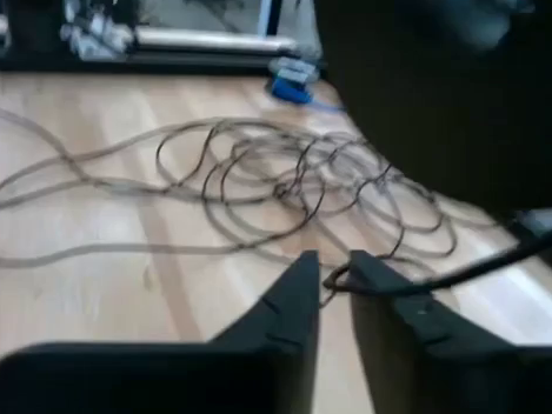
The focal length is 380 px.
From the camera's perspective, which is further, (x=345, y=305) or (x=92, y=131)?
(x=92, y=131)

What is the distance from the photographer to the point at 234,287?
250 mm

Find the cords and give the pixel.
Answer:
(276,181)

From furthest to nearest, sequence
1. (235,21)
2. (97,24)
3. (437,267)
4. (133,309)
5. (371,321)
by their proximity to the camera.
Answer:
1. (235,21)
2. (97,24)
3. (437,267)
4. (133,309)
5. (371,321)

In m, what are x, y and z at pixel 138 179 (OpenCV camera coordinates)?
(-0.112, -0.023, 0.317)

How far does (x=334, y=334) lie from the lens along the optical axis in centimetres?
23.5

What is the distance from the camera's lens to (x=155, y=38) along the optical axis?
1.771 feet

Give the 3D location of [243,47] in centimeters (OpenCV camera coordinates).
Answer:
(-4.8, -23.7, 56.6)

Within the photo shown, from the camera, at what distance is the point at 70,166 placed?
31.5 centimetres

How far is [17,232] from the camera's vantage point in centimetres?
25.4

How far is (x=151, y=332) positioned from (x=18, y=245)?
0.351 feet

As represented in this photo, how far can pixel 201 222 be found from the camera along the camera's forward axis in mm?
291

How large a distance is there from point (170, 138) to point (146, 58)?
0.164m

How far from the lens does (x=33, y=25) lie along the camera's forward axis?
0.403m

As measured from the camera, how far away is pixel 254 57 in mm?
561

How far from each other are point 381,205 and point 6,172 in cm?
30.8

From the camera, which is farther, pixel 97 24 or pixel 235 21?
pixel 235 21

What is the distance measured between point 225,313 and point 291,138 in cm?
23.7
